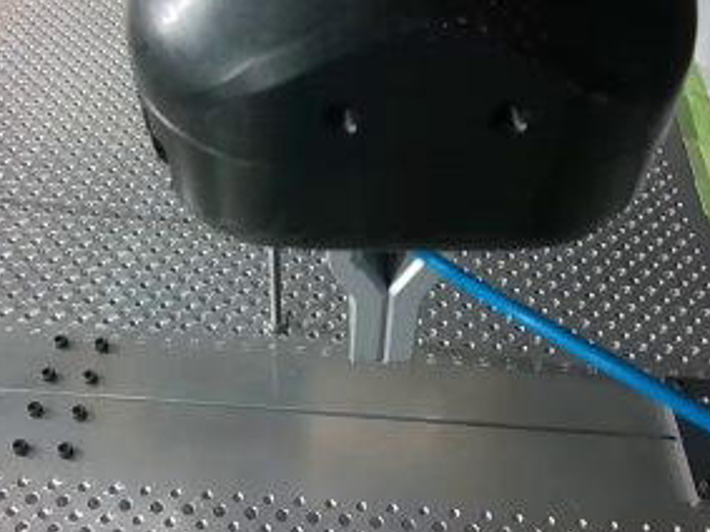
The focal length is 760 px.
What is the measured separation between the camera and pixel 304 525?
1.556 ft

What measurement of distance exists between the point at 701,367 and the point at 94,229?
0.50m

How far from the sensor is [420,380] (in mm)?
560

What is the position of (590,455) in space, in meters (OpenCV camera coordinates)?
(0.161, 0.129, 0.525)

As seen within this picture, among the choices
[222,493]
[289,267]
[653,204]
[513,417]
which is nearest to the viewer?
[222,493]

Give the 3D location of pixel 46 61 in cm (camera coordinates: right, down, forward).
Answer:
(-33.5, -22.2, 82.7)

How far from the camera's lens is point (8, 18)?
885mm

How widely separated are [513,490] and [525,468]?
0.067ft

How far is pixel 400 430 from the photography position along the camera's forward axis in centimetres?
52.9

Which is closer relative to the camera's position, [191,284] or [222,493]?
[222,493]

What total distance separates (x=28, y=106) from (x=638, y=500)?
660 mm

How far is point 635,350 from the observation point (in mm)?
594

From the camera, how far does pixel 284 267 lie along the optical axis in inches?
25.00

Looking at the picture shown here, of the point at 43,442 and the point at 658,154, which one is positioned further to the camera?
the point at 658,154

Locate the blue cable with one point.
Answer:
(590,352)

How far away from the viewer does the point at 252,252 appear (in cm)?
64.5

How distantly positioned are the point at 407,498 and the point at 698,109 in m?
0.57

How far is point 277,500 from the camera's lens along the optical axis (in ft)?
1.59
